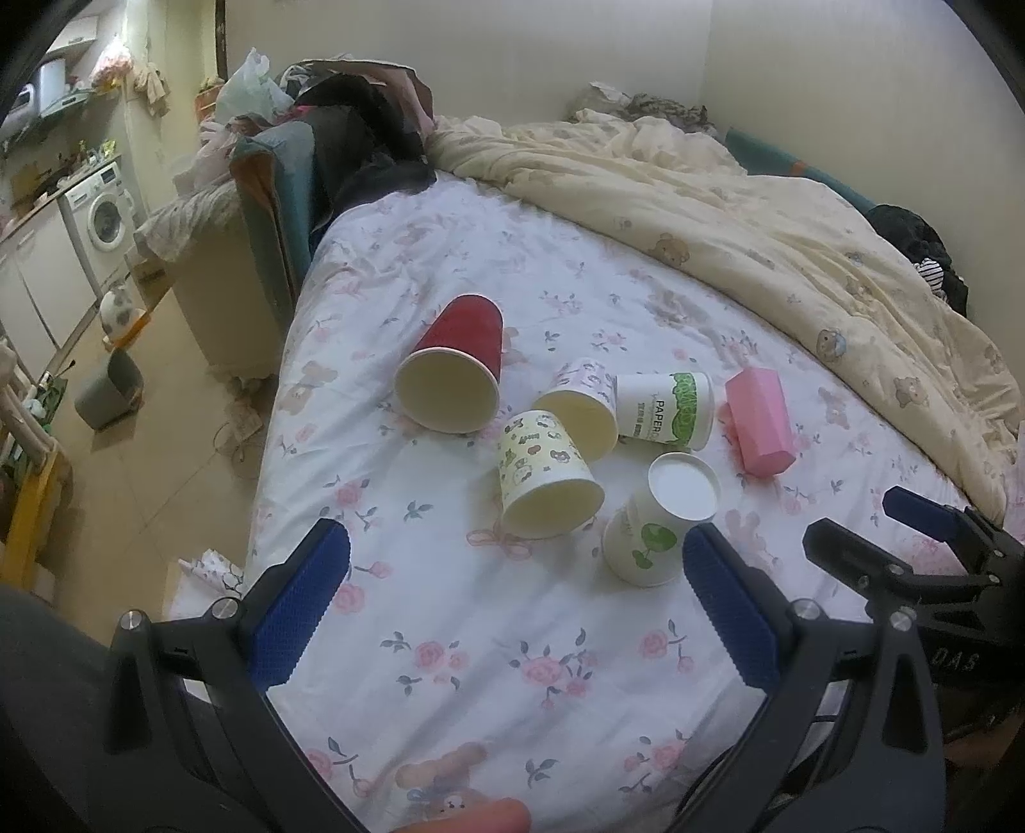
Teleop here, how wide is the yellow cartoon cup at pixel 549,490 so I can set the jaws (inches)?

roughly 2 inches

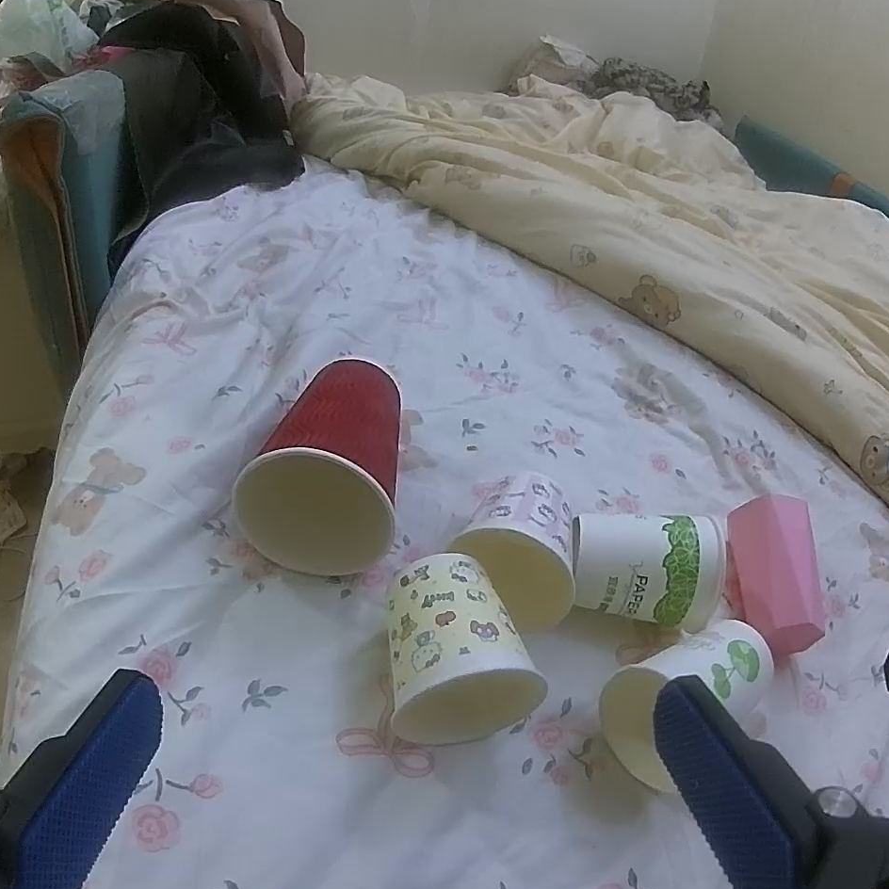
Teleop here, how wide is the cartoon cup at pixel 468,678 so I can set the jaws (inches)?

roughly 2 inches

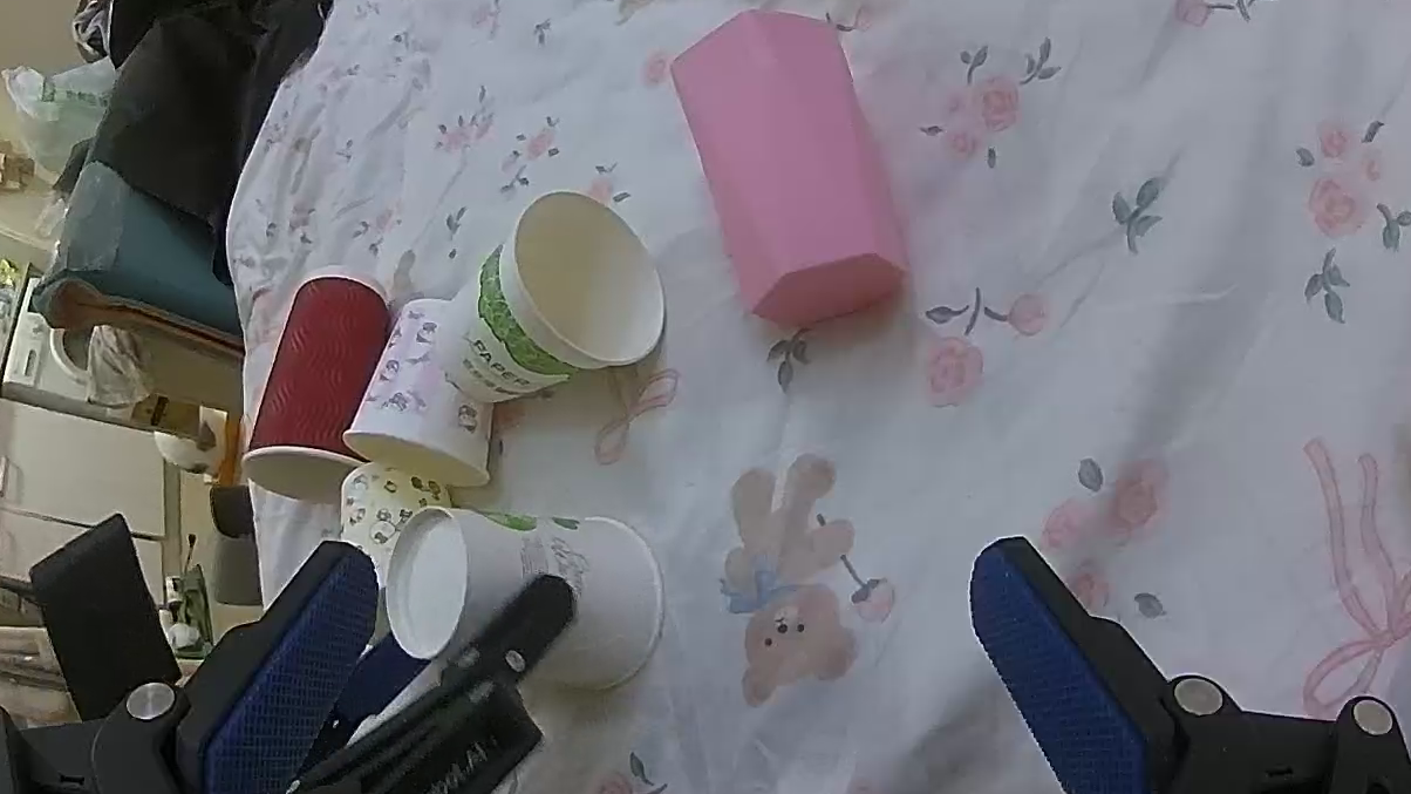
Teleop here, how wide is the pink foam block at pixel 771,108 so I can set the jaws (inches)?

roughly 2 inches

